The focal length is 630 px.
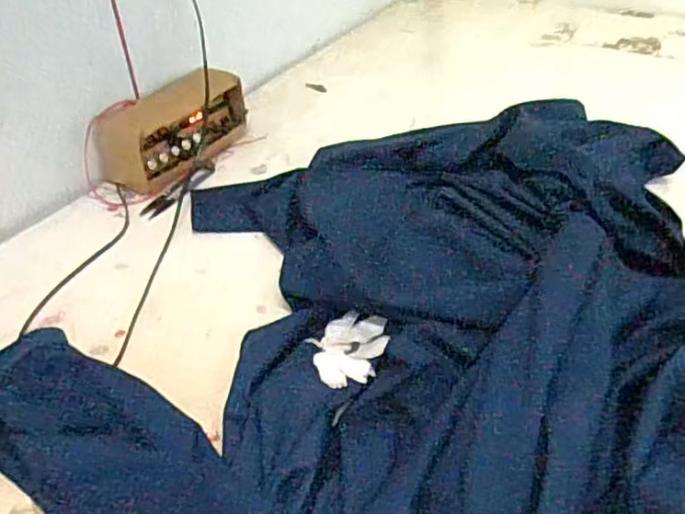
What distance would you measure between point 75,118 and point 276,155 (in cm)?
22.8

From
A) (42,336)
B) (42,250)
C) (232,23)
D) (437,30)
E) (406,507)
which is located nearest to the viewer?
(406,507)

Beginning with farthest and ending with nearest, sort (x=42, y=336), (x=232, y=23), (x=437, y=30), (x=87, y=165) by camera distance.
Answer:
1. (x=437, y=30)
2. (x=232, y=23)
3. (x=87, y=165)
4. (x=42, y=336)

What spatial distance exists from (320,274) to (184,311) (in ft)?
0.423

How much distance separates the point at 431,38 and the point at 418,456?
0.808m

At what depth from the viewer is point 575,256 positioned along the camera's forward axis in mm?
519

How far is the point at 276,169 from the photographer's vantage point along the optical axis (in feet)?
2.451

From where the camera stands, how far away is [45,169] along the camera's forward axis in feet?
2.244

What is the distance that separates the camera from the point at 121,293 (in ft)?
1.921

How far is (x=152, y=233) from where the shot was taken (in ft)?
2.146

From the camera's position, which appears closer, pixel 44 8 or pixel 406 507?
pixel 406 507

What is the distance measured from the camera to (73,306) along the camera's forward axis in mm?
574

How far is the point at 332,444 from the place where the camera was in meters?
0.431

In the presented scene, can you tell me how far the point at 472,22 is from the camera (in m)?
1.087

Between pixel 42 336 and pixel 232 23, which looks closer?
pixel 42 336

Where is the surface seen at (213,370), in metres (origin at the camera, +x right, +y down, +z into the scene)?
(-0.105, 0.092, 0.515)

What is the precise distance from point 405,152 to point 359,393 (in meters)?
0.298

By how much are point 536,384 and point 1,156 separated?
0.561 m

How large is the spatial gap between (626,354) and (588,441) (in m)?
0.082

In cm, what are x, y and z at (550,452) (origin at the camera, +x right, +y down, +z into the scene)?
(12.5, 11.8, 38.2)

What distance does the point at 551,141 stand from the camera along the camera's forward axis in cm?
62.1

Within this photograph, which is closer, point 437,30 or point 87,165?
point 87,165

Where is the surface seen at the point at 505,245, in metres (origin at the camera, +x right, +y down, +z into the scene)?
(0.141, -0.010, 0.551)
